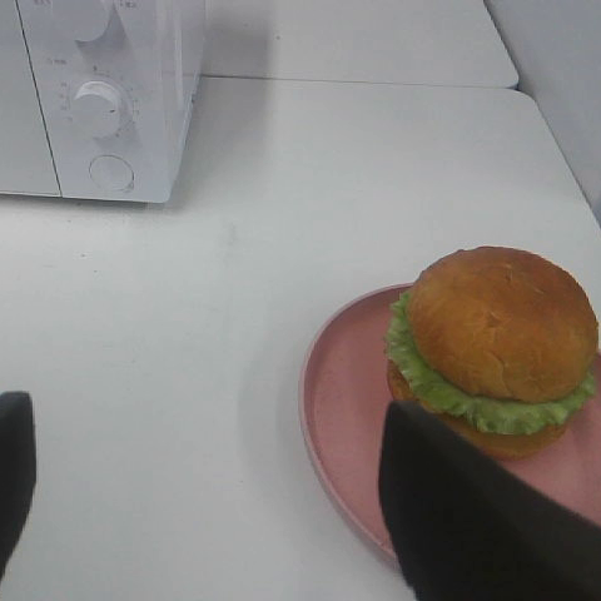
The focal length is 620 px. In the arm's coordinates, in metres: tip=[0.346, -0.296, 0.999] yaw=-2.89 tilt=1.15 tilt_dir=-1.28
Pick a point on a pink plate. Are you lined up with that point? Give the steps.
Pink plate: at (344, 395)
Where the gripper would land if it went straight down: below the picture
Error right in the picture ≈ 0.074 m
Error up in the picture ≈ 0.169 m
Picture right, in the arm's axes = (cos(yaw), sin(yaw)) = (cos(-2.89), sin(-2.89)) = (-0.969, -0.249)
Picture up, in the arm's axes = (-sin(yaw), cos(yaw)) = (0.249, -0.969)
Move = error right × picture right + error up × picture up = 0.074 × (-0.969, -0.249) + 0.169 × (0.249, -0.969) = (-0.030, -0.182) m
Goal = tip + move = (0.346, -0.296) + (-0.030, -0.182) = (0.316, -0.478) m
Distance to move = √((-0.030)² + (-0.182)²) = 0.184 m
Lined up (within 0.02 m)? 0.184 ≥ 0.02, so no
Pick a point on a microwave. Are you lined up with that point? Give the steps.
Microwave: at (8, 97)
Where the gripper would land if it went straight down: below the picture
Error right in the picture ≈ -0.151 m
Error up in the picture ≈ 0.354 m
Picture right, in the arm's axes = (cos(yaw), sin(yaw)) = (cos(-2.89), sin(-2.89)) = (-0.969, -0.249)
Picture up, in the arm's axes = (-sin(yaw), cos(yaw)) = (0.249, -0.969)
Move = error right × picture right + error up × picture up = -0.151 × (-0.969, -0.249) + 0.354 × (0.249, -0.969) = (0.234, -0.305) m
Goal = tip + move = (0.346, -0.296) + (0.234, -0.305) = (0.580, -0.601) m
Distance to move = √(0.234² + (-0.305)²) = 0.384 m
Lined up (within 0.02 m)? 0.384 ≥ 0.02, so no
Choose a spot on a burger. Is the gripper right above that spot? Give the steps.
Burger: at (492, 334)
Where the gripper would land if it went straight down: below the picture
Error right in the picture ≈ 0.136 m
Error up in the picture ≈ 0.142 m
Picture right, in the arm's axes = (cos(yaw), sin(yaw)) = (cos(-2.89), sin(-2.89)) = (-0.969, -0.249)
Picture up, in the arm's axes = (-sin(yaw), cos(yaw)) = (0.249, -0.969)
Move = error right × picture right + error up × picture up = 0.136 × (-0.969, -0.249) + 0.142 × (0.249, -0.969) = (-0.096, -0.171) m
Goal = tip + move = (0.346, -0.296) + (-0.096, -0.171) = (0.250, -0.467) m
Distance to move = √((-0.096)² + (-0.171)²) = 0.196 m
Lined up (within 0.02 m)? 0.196 ≥ 0.02, so no
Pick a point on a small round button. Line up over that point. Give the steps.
Small round button: at (110, 172)
Where the gripper would land if it went straight down: below the picture
Error right in the picture ≈ -0.087 m
Error up in the picture ≈ 0.349 m
Picture right, in the arm's axes = (cos(yaw), sin(yaw)) = (cos(-2.89), sin(-2.89)) = (-0.969, -0.249)
Picture up, in the arm's axes = (-sin(yaw), cos(yaw)) = (0.249, -0.969)
Move = error right × picture right + error up × picture up = -0.087 × (-0.969, -0.249) + 0.349 × (0.249, -0.969) = (0.171, -0.317) m
Goal = tip + move = (0.346, -0.296) + (0.171, -0.317) = (0.517, -0.613) m
Distance to move = √(0.171² + (-0.317)²) = 0.360 m
Lined up to begin with (within 0.02 m)? 0.360 ≥ 0.02, so no
